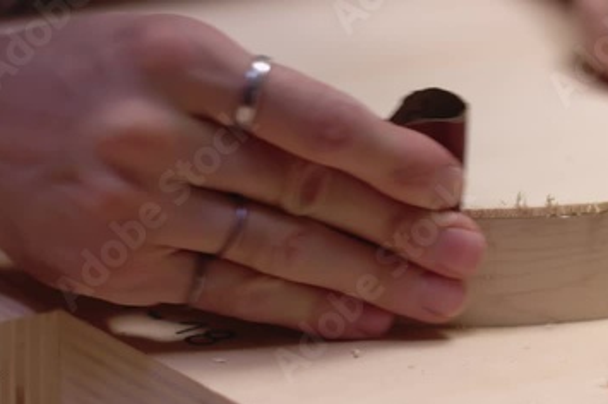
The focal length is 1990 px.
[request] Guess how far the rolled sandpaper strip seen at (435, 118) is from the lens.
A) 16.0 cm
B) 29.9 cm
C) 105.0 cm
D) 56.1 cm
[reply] D) 56.1 cm
